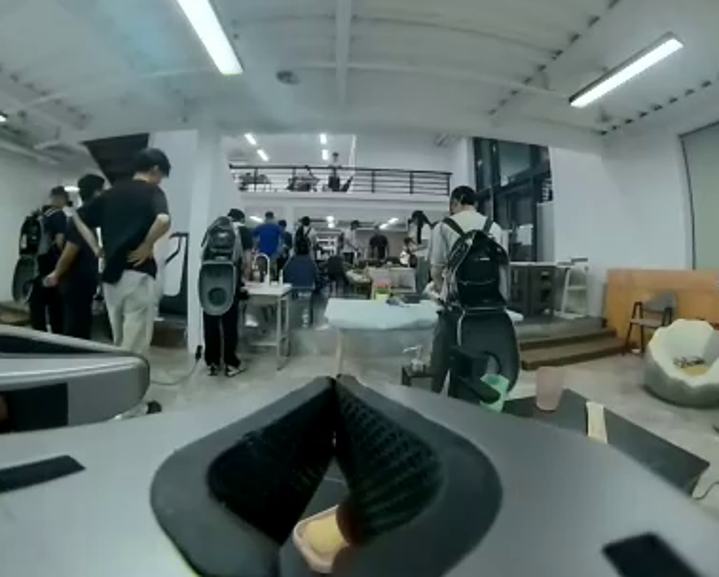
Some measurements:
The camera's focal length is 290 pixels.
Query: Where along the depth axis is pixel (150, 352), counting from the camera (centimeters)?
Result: 289.1 centimeters
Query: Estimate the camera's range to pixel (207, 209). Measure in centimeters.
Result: 295.3 centimeters
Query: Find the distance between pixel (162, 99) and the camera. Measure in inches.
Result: 93.8 inches
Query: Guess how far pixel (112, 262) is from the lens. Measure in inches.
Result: 59.0 inches
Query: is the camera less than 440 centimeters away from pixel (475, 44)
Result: yep
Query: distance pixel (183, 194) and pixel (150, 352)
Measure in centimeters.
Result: 203.8 centimeters
